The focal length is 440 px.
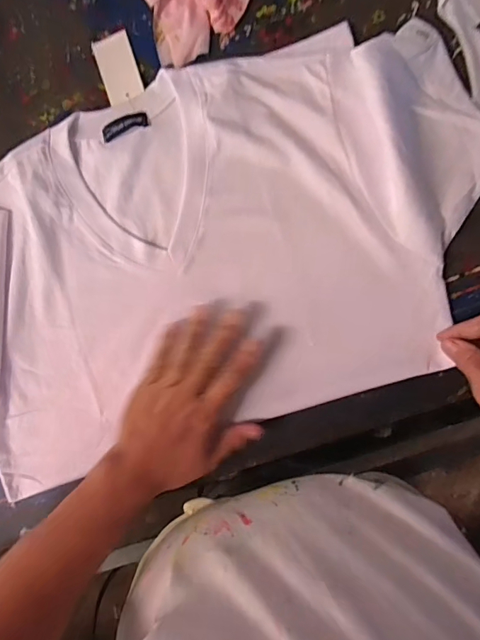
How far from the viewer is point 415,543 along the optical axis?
0.973ft

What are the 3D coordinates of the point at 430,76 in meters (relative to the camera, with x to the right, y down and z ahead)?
(0.176, -0.224, 0.477)

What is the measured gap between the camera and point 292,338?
0.466 meters

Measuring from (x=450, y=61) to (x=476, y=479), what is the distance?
3.876 ft

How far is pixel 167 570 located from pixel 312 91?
471 mm

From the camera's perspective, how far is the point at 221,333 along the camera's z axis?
430mm

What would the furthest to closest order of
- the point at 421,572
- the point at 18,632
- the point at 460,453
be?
the point at 460,453, the point at 18,632, the point at 421,572

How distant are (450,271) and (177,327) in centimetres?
27.9

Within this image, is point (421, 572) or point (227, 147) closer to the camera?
point (421, 572)

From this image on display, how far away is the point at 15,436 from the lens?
457mm

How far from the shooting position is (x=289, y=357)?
46.4 centimetres

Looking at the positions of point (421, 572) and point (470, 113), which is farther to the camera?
point (470, 113)

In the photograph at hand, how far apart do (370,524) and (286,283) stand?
0.803 ft

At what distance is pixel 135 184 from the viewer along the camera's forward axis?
471mm

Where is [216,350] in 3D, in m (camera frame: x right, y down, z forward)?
(-0.026, 0.035, 0.425)

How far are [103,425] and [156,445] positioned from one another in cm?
9.5

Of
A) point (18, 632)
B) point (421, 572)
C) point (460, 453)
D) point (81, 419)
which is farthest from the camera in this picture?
point (460, 453)

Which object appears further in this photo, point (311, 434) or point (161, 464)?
point (311, 434)

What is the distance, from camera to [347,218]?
18.33 inches

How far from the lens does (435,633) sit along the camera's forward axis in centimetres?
23.1

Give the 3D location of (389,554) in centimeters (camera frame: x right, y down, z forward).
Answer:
(9.9, 16.2, 28.8)

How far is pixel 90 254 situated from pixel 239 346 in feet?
0.623

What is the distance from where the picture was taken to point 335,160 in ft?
1.541
